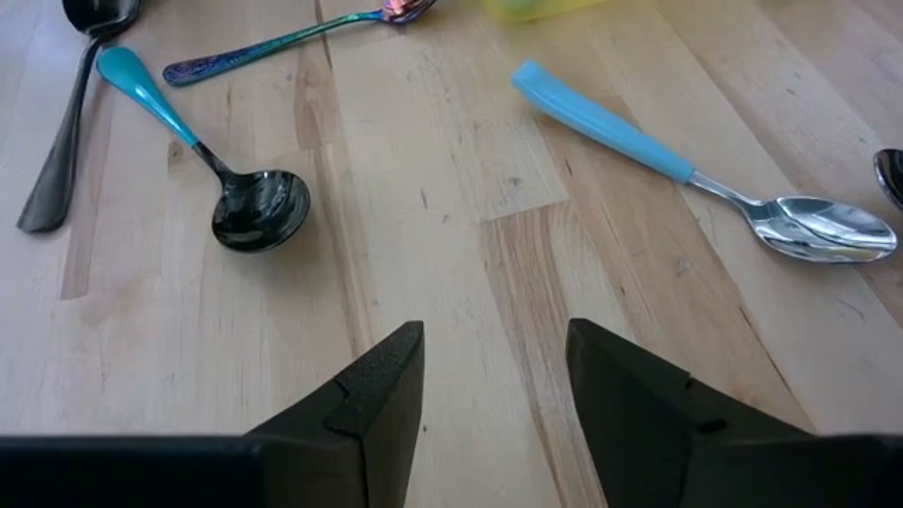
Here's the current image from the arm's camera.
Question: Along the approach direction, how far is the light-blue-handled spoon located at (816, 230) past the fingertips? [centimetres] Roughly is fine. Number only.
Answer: 6

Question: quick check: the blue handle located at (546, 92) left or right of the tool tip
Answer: right

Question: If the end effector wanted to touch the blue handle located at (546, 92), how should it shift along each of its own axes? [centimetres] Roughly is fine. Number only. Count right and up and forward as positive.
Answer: 3, 6, 12

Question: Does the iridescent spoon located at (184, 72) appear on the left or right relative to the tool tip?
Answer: left

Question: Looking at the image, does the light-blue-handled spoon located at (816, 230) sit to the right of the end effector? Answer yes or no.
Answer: yes

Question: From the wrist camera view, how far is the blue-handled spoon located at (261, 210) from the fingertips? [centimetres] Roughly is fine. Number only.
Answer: 12

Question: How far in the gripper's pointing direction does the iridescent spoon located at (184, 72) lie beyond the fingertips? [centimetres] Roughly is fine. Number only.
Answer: 17

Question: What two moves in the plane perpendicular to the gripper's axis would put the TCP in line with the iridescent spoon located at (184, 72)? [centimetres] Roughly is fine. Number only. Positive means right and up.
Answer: -16, 7

